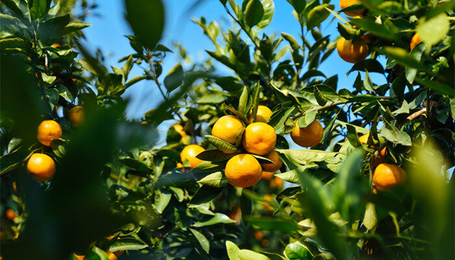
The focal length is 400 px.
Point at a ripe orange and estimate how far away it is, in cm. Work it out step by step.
Location: (243, 171)
Edge pixels: (224, 171), (261, 170)
Span in the image = sqrt((261 - 224)^2 + (171 - 170)^2) = 37 px
Physical span ≈ 6.4 cm
Distance = focal length * physical span / span in the image = 400 * 6.4 / 37 = 69.2 cm
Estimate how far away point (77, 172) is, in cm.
25.0
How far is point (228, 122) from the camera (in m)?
0.71
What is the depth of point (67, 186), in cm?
25.2
